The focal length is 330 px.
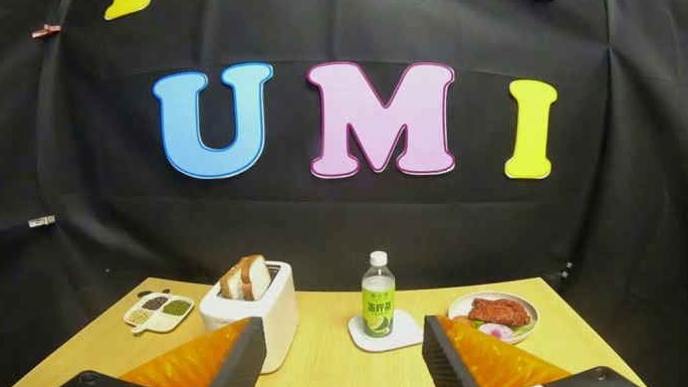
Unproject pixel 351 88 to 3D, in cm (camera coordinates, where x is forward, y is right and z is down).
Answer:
(75.6, 1.6, -28.8)

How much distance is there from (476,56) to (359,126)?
0.372 metres

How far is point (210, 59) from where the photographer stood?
747 mm

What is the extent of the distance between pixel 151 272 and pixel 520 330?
1059 millimetres

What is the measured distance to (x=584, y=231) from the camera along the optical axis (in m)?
0.826

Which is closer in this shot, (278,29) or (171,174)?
(278,29)

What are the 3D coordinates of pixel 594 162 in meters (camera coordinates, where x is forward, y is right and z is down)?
(0.772, 0.743, -0.107)

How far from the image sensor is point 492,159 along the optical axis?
78.6 centimetres

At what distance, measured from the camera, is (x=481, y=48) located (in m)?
0.717

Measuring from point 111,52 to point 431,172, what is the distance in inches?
40.84

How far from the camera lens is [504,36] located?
70.4 cm

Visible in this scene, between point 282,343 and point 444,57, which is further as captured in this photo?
point 444,57

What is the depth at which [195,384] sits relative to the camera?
8.3cm

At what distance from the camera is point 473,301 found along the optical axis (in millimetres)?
660

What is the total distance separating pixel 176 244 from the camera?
884 mm

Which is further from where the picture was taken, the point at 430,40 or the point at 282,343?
the point at 430,40

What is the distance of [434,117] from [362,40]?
28.1 centimetres

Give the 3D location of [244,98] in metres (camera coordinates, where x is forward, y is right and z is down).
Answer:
(0.770, -0.250, -0.274)

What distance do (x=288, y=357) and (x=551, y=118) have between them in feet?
3.025

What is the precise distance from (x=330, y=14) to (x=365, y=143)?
39.0 cm

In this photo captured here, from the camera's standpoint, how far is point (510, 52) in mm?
714
